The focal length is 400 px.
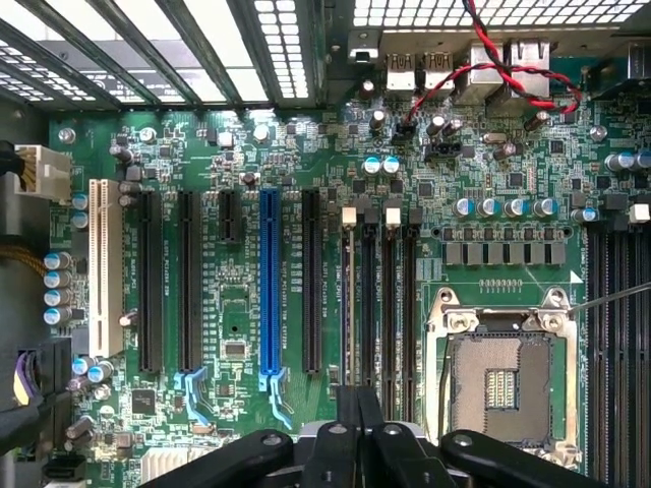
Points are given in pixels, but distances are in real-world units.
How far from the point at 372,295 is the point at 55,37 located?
16.6 centimetres

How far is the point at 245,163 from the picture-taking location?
205 mm

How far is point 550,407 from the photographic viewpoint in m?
0.201

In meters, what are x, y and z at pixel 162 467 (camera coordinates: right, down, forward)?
(-0.081, 0.109, 0.197)

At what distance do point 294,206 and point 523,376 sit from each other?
0.144m

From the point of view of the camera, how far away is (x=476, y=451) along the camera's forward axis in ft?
0.333

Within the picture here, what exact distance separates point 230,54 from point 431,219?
119 mm

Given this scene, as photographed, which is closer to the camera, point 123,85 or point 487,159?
point 123,85

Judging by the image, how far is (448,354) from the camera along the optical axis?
0.201m

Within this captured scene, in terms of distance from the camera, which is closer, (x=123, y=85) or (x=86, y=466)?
(x=123, y=85)

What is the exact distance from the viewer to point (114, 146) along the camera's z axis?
0.194 m

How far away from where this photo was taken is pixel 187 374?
19.4cm

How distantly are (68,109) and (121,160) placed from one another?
0.131ft

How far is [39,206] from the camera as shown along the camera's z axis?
20.0 cm

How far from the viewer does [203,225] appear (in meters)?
0.204

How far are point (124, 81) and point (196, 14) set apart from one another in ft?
0.220

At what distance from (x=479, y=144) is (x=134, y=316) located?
19.4cm

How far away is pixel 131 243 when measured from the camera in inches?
8.02

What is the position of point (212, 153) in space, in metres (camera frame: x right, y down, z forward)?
(-0.058, -0.049, 0.205)

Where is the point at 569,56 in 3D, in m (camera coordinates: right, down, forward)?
(0.116, -0.091, 0.187)
